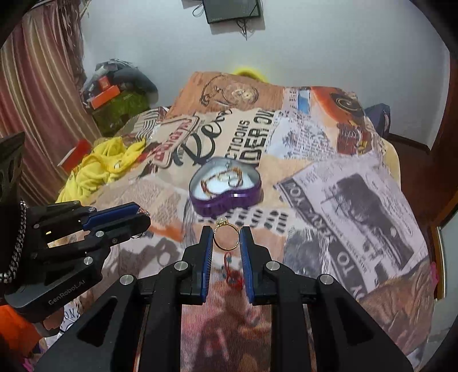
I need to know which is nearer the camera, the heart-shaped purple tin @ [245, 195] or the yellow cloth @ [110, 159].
The heart-shaped purple tin
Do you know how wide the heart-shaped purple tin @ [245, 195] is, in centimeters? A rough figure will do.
10 centimeters
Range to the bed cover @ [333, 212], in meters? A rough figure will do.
0.21 meters
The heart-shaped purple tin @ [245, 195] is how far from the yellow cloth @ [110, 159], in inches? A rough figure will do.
22 inches
